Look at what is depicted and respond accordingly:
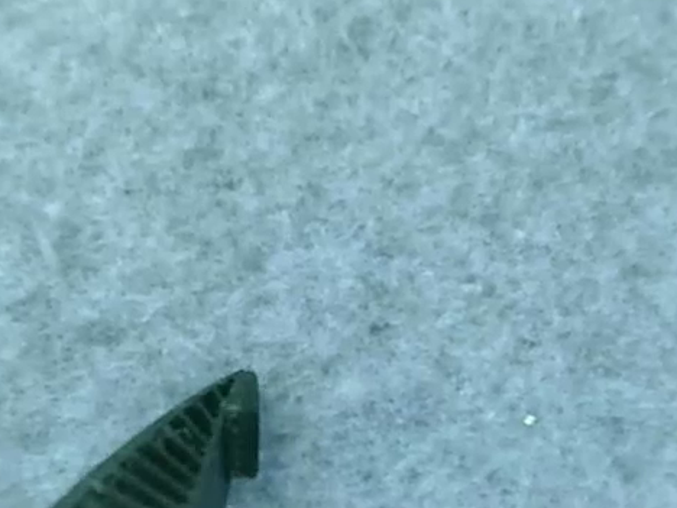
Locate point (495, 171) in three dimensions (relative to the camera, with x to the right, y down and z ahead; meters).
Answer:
(0.029, -0.015, 0.124)

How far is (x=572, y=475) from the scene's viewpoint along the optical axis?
12.2 cm

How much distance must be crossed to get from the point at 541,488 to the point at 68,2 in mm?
125

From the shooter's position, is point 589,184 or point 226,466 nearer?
point 226,466

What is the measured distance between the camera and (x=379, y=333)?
12.1cm

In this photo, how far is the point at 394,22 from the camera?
0.409 feet

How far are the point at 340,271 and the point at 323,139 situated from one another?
0.082 feet

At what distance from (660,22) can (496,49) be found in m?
0.032

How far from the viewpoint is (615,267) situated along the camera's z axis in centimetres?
12.5

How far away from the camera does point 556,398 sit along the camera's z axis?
0.123 m

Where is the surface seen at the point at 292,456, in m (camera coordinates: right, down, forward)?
(-0.008, 0.037, 0.119)

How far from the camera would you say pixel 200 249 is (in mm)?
120

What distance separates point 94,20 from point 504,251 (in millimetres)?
87

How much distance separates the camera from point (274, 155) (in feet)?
0.400

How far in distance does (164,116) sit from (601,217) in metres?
0.084

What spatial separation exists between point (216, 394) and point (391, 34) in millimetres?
74

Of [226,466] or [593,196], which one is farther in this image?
[593,196]

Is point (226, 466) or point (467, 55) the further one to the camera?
point (467, 55)

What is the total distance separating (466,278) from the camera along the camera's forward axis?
0.403 ft

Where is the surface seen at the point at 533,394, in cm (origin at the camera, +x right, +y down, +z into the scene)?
(3.6, 2.6, 12.2)

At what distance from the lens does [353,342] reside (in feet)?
0.397
